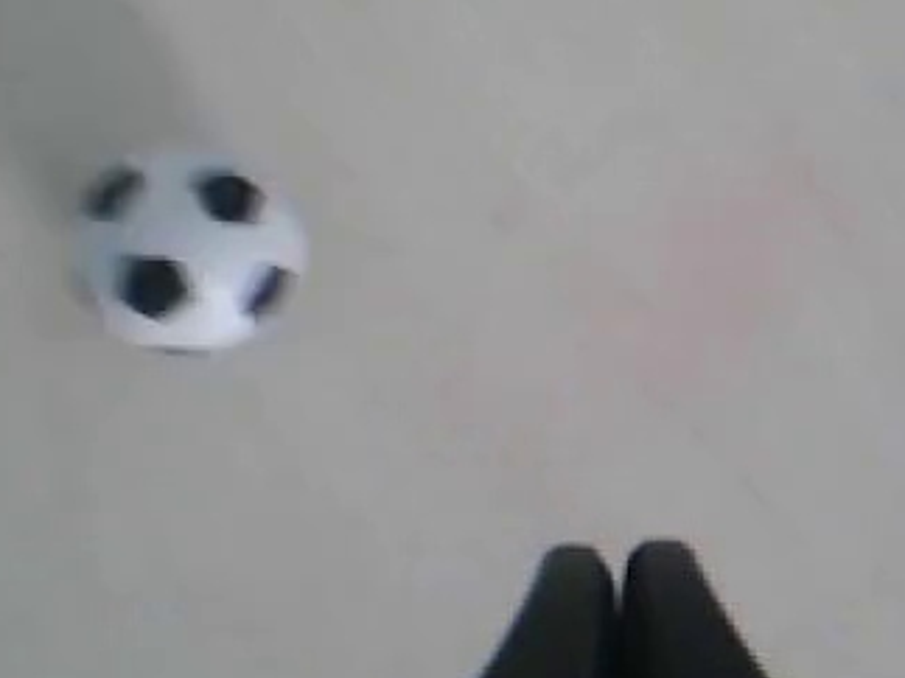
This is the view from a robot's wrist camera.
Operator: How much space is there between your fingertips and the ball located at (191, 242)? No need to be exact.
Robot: 0.12 m
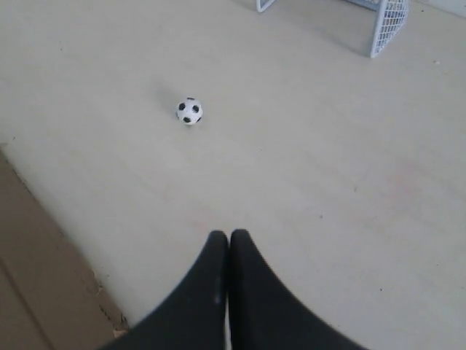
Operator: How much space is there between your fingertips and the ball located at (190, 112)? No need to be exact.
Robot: 0.36 m
